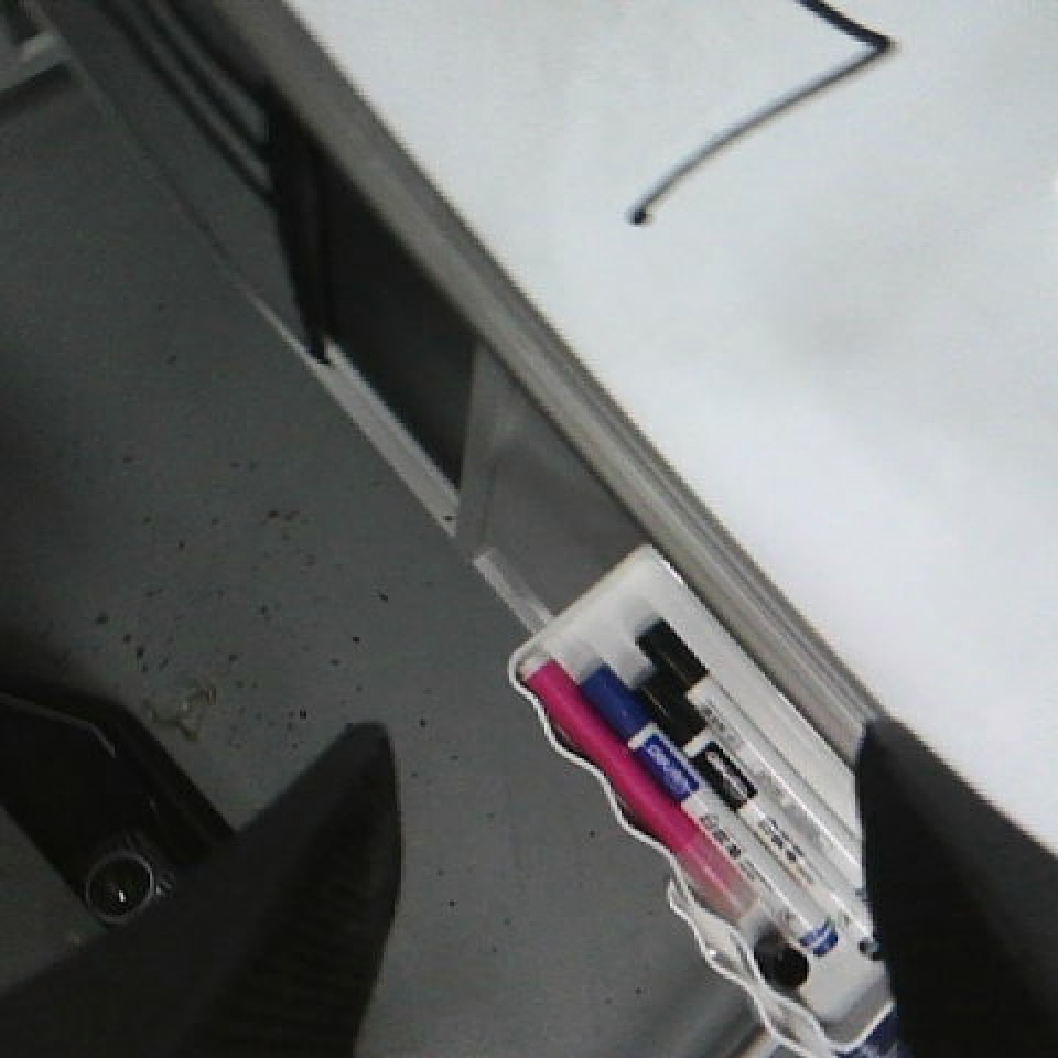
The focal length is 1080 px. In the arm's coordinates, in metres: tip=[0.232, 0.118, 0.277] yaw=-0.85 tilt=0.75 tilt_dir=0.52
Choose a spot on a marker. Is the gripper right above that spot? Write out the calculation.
Marker: pixel (790, 904)
Spot straight below the gripper: (461, 924)
Offset right in the picture ≈ 0.113 m
Offset up in the picture ≈ -0.005 m
Picture right, in the arm's axes = (cos(yaw), sin(yaw)) = (cos(-0.85), sin(-0.85)) = (0.660, -0.751)
Picture up, in the arm's axes = (-sin(yaw), cos(yaw)) = (0.751, 0.660)
Move = offset right * picture right + offset up * picture up = 0.113 * (0.660, -0.751) + (-0.005) * (0.751, 0.660) = (0.071, -0.088) m
Target = tip + move = (0.232, 0.118) + (0.071, -0.088) = (0.303, 0.030) m
Distance to move = sqrt(0.071^2 + (-0.088)^2) = 0.113 m
Lined up (within 0.02 m)? 0.113 >= 0.02, so no
